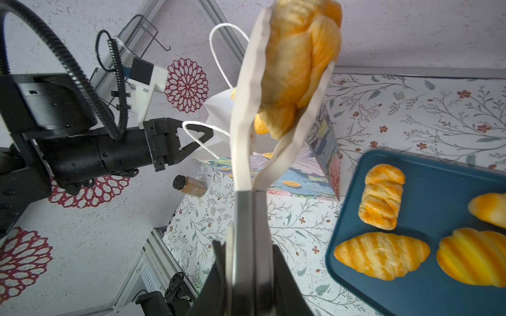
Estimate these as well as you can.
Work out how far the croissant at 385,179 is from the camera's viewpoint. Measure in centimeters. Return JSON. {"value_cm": 33.1}
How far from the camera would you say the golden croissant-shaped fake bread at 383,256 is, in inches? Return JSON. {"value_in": 11.4}
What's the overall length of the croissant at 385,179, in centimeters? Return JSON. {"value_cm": 11.1}
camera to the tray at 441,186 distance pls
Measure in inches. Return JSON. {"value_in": 12.5}
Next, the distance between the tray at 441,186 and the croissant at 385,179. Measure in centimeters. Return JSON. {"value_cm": 9.4}
